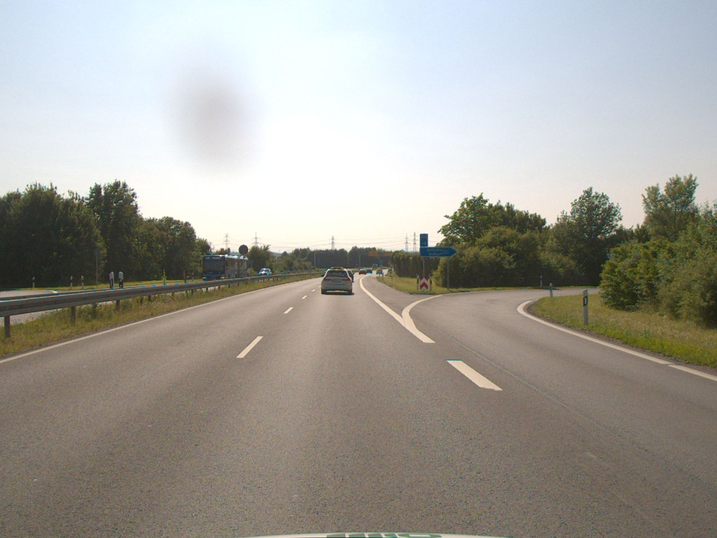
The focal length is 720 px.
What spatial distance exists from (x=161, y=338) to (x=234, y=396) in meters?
7.39

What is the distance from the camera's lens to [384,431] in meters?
6.90

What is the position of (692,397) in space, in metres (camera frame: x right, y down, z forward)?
(4.19, 1.54, 9.17)

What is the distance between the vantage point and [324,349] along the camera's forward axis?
13.9 metres

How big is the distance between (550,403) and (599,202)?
72.2 meters

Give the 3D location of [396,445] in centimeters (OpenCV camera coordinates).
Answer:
(33, 147, 633)

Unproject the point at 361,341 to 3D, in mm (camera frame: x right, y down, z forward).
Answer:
(67, 1465, 15348)

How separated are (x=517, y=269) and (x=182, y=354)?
5444 cm

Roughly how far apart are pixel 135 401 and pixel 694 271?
23302 millimetres

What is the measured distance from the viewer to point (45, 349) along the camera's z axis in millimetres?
13072

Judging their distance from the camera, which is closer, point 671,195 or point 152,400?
point 152,400

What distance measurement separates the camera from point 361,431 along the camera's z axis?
273 inches

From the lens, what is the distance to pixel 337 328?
18507mm

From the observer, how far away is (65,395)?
28.1 feet

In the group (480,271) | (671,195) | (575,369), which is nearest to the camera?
(575,369)

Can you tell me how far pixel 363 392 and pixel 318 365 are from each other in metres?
2.50

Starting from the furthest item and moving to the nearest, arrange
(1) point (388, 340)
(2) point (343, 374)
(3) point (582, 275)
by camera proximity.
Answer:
(3) point (582, 275)
(1) point (388, 340)
(2) point (343, 374)

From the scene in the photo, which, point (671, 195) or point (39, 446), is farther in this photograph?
point (671, 195)

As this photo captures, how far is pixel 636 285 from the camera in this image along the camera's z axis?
34109 millimetres

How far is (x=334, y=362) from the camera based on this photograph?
38.9 ft

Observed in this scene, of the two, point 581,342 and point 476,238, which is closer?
point 581,342

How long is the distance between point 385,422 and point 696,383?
5591mm

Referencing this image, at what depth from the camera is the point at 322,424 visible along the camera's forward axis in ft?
23.7
